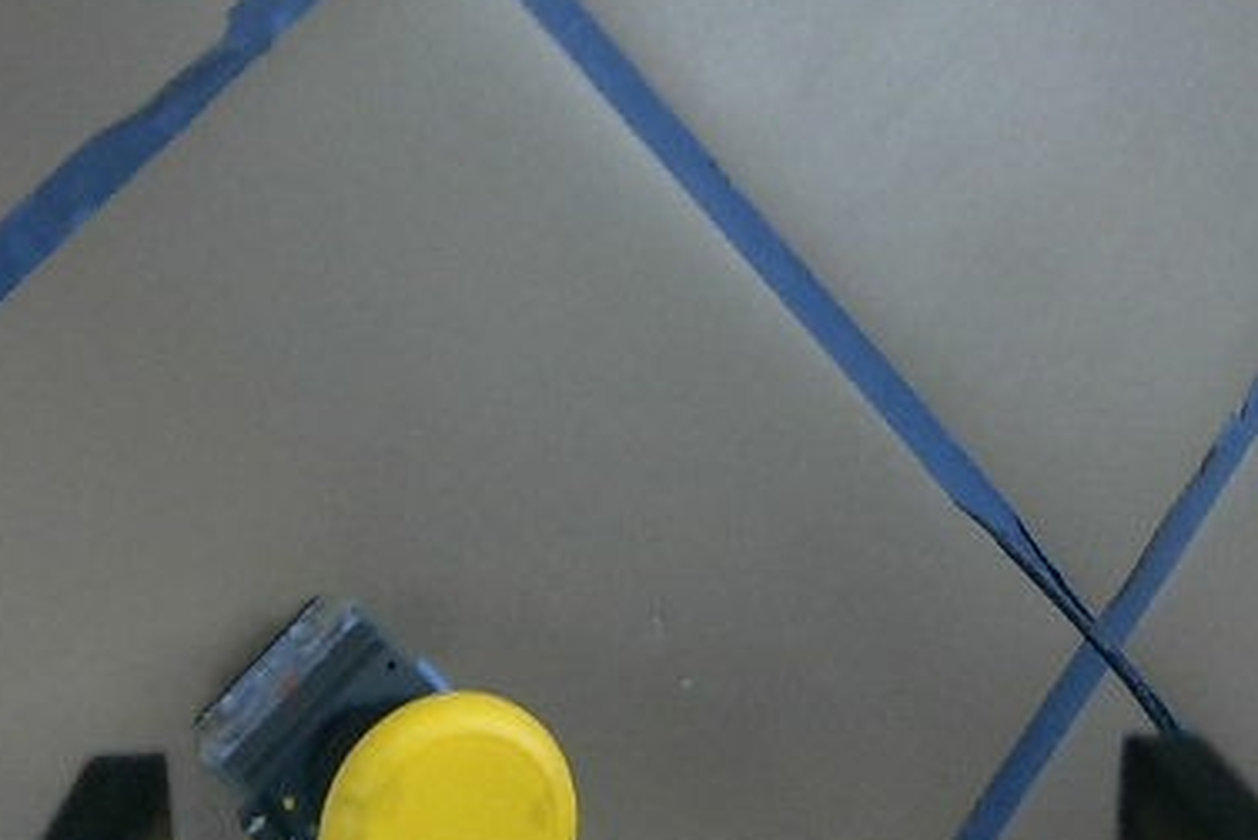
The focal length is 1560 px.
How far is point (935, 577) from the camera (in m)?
0.35
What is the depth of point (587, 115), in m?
0.32
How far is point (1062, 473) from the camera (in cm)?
36.3
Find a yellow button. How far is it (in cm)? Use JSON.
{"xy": [450, 824], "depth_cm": 21.9}
